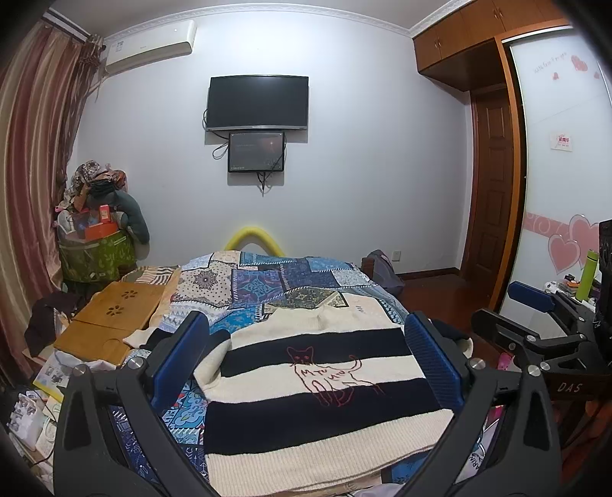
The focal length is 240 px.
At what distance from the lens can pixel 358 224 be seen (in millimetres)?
1907

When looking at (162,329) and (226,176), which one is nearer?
(162,329)

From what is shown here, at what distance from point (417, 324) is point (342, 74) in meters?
2.012

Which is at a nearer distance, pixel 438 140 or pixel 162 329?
pixel 162 329

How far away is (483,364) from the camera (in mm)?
63

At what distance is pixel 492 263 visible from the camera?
1.708 meters

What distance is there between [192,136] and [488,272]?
281.7cm

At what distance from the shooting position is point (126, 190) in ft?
4.689

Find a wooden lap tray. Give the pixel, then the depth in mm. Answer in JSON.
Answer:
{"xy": [111, 317], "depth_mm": 585}

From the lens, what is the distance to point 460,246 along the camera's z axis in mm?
2175

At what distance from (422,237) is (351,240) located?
752 millimetres

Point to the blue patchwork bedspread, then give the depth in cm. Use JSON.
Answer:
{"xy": [275, 282], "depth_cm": 90.4}

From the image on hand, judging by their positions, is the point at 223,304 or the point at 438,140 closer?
the point at 223,304

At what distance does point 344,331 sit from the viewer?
1.733 feet

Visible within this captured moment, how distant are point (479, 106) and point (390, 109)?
3.441 ft

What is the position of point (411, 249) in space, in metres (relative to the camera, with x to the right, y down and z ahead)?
(0.991, 0.025, 2.087)

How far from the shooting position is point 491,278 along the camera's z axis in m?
1.718

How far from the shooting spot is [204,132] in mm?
1464

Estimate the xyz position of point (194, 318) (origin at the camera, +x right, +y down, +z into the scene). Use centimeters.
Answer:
(-5.5, 3.5, 10.1)
